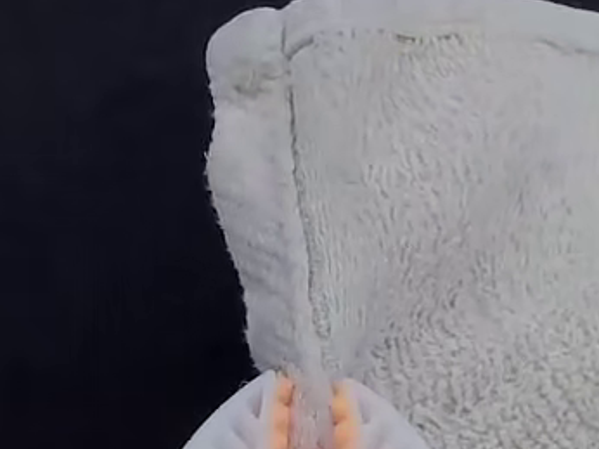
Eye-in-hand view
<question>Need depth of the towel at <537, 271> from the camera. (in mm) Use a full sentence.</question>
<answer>From where the picture was taken, the towel at <537, 271> is about 153mm away.</answer>
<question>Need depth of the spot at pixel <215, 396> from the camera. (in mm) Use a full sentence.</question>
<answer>From where the picture was taken, the spot at pixel <215, 396> is about 180mm away.</answer>
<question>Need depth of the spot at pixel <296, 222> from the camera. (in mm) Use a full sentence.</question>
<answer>From where the picture was taken, the spot at pixel <296, 222> is about 148mm away.</answer>
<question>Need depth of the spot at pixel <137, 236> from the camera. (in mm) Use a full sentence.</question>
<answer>From where the picture was taken, the spot at pixel <137, 236> is about 191mm away.</answer>
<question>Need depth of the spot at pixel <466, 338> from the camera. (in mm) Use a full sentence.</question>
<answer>From where the picture was taken, the spot at pixel <466, 338> is about 147mm away.</answer>
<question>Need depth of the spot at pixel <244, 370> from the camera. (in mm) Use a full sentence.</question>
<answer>From where the picture was taken, the spot at pixel <244, 370> is about 182mm away.</answer>
